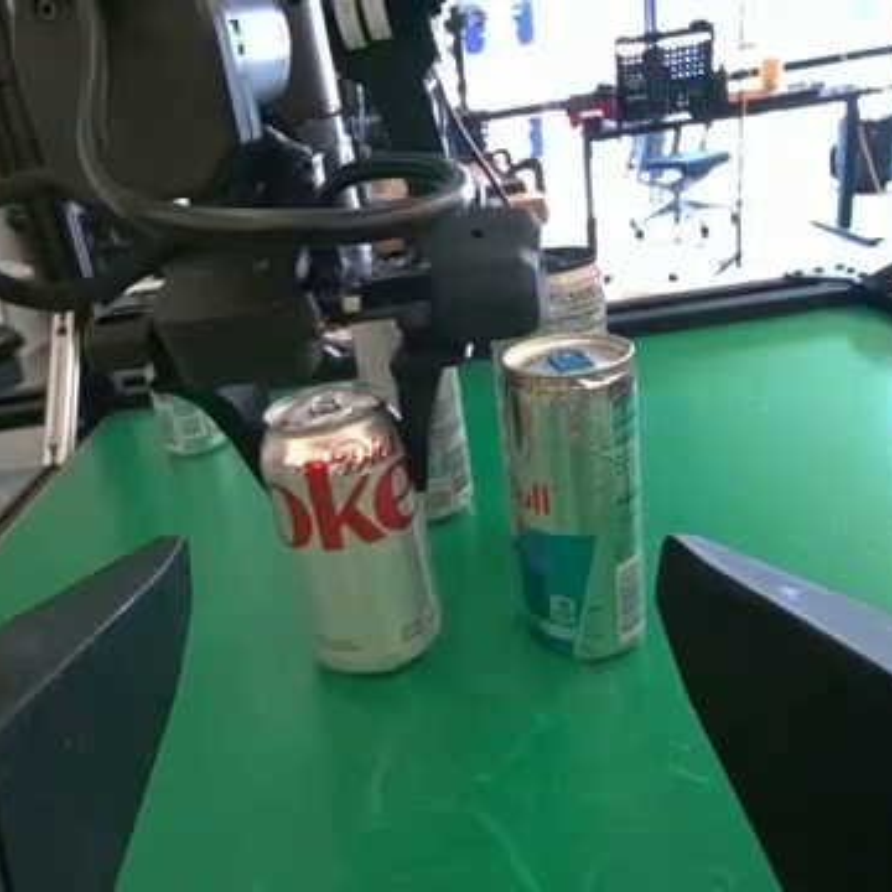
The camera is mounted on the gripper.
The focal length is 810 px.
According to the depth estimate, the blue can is 33 cm from the camera.
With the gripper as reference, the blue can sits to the right.
